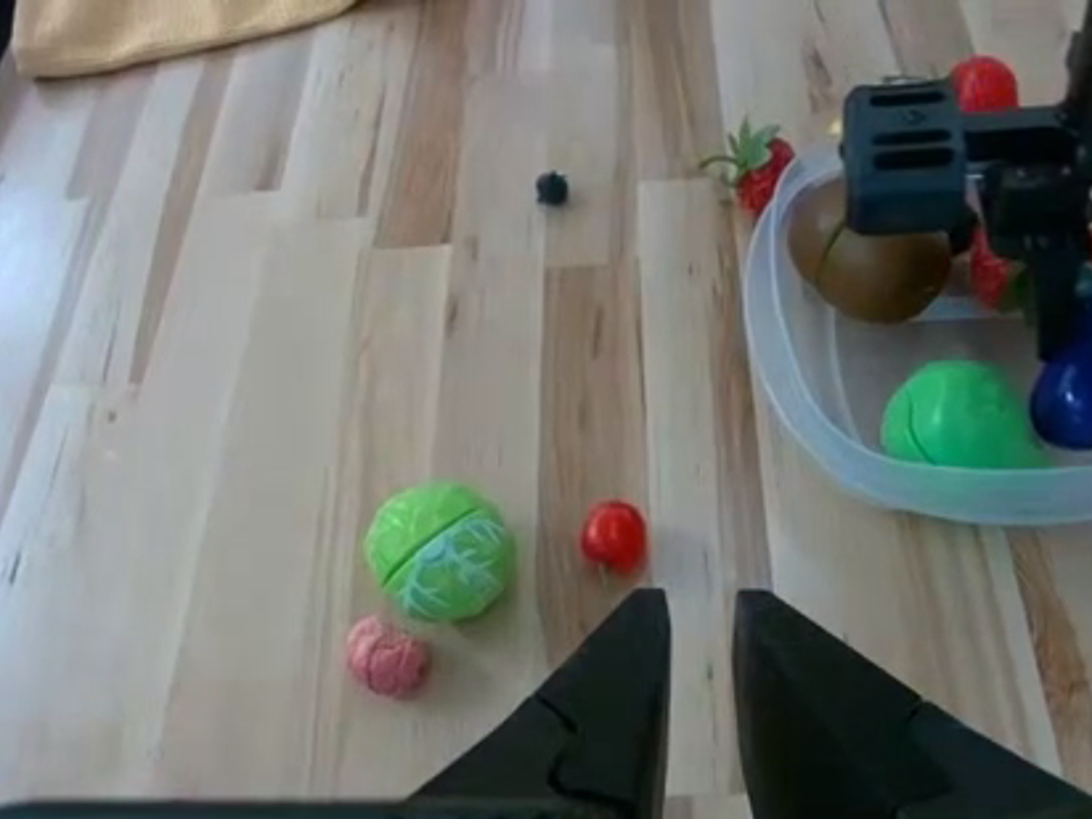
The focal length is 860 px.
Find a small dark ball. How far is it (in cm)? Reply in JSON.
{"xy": [552, 189], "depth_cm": 39.6}
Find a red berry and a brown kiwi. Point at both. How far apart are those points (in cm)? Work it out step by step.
Red berry: pixel (610, 539), depth ~ 31.1 cm
Brown kiwi: pixel (870, 266), depth ~ 31.6 cm
Offset in the image plane ~ 13.8 cm
Depth offset = 31.6 - 31.1 = 0.5 cm
Total distance = sqrt(offset in the image plane**2 + depth offset**2) = sqrt(13.8**2 + 0.5**2) = 13.8 cm
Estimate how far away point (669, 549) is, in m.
0.321
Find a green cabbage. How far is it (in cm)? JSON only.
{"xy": [436, 552], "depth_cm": 29.1}
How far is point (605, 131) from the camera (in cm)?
42.0
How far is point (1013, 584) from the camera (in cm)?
30.6
